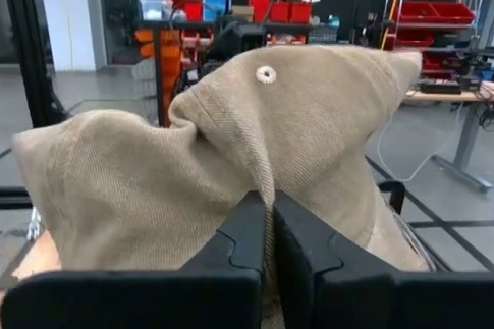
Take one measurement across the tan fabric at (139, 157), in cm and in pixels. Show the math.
Real span ~ 12.9 cm
Edges: (17, 157), (364, 157)
Apparent span = 364 - 17 = 347 px
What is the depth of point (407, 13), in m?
4.452
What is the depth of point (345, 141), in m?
0.113
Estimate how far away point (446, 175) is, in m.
2.806
